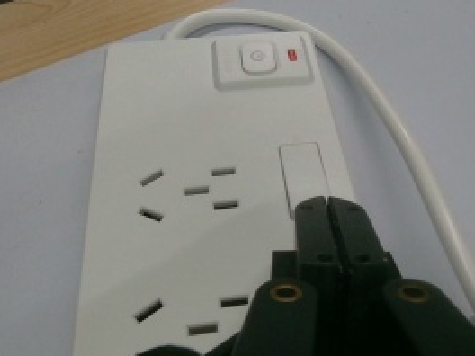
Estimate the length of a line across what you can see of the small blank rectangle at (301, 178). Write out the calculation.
Actual span ≈ 1.4 cm
Opposite edges: (285, 182), (324, 174)
Apparent span = √((324 − 285)² + (182 − 174)²) = 40 px
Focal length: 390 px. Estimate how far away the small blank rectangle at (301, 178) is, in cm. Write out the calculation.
Distance from the camera = focal length × actual span / apparent span = 390 × 1.4 / 40 = 13.7 cm
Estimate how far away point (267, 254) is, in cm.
11.6
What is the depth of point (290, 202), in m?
0.125
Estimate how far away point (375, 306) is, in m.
0.076
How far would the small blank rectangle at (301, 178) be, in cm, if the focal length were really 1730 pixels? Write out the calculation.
Distance from the camera = focal length × actual span / apparent span = 1730 × 1.4 / 40 = 60.5 cm
